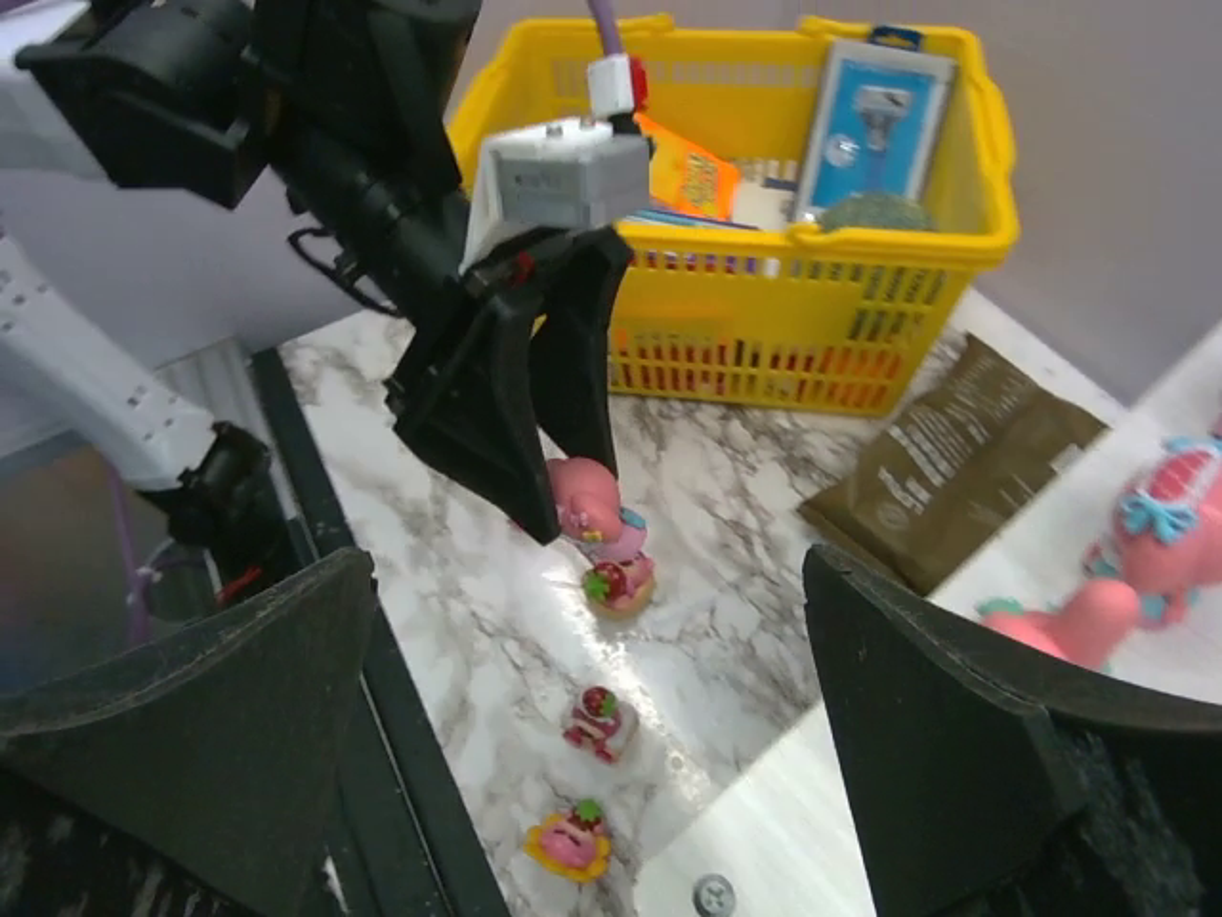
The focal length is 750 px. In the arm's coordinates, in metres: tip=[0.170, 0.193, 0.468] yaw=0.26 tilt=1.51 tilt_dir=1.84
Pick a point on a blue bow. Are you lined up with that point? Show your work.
Blue bow: pixel (1142, 514)
Spot straight below the gripper: (634, 886)
Error right in the image ≈ 0.159 m
Error up in the image ≈ 0.044 m
Image right, in the arm's axes = (cos(yaw), sin(yaw)) = (cos(0.26), sin(0.26)) = (0.966, 0.257)
Image up, in the arm's axes = (-sin(yaw), cos(yaw)) = (-0.257, 0.966)
Move = error right × image right + error up × image up = 0.159 × (0.966, 0.257) + 0.044 × (-0.257, 0.966) = (0.142, 0.083) m
New position = tip + move = (0.170, 0.193) + (0.142, 0.083) = (0.312, 0.276) m
Length of the move = √(0.142² + 0.083²) = 0.164 m
Lined up (within 0.02 m)? 0.164 ≥ 0.02, so no
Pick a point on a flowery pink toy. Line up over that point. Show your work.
Flowery pink toy: pixel (608, 533)
Spot straight below the gripper: (634, 886)
Error right in the image ≈ -0.005 m
Error up in the image ≈ 0.110 m
Image right, in the arm's axes = (cos(yaw), sin(yaw)) = (cos(0.26), sin(0.26)) = (0.966, 0.257)
Image up, in the arm's axes = (-sin(yaw), cos(yaw)) = (-0.257, 0.966)
Move = error right × image right + error up × image up = -0.005 × (0.966, 0.257) + 0.110 × (-0.257, 0.966) = (-0.033, 0.105) m
New position = tip + move = (0.170, 0.193) + (-0.033, 0.105) = (0.137, 0.298) m
Length of the move = √((-0.033)² + 0.105²) = 0.110 m
Lined up before the move (within 0.02 m)? 0.110 ≥ 0.02, so no
